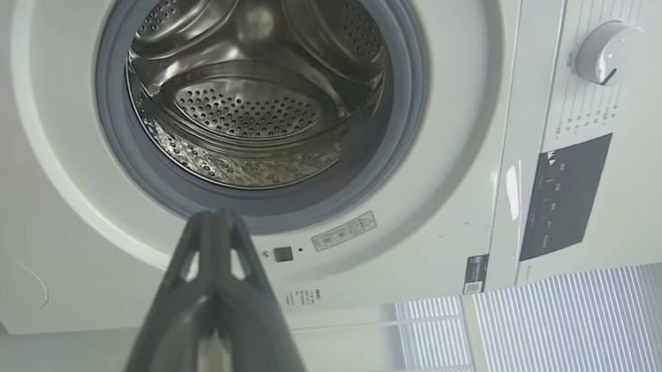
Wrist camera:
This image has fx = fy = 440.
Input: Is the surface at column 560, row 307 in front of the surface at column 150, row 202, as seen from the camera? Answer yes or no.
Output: no
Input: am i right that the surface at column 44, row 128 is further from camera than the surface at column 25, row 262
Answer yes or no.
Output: no
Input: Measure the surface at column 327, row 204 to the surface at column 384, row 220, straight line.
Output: 7.5 cm
